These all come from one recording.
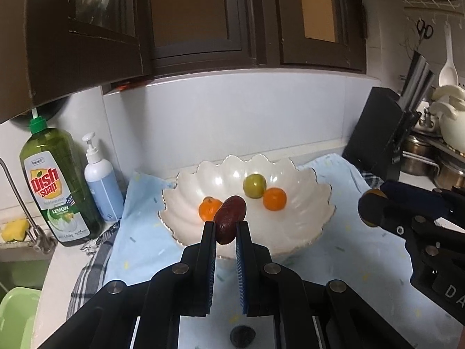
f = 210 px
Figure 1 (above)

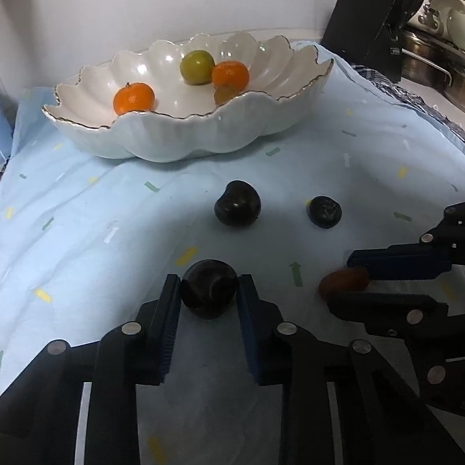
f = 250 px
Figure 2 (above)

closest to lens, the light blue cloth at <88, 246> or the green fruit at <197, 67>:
light blue cloth
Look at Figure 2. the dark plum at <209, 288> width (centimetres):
2.7
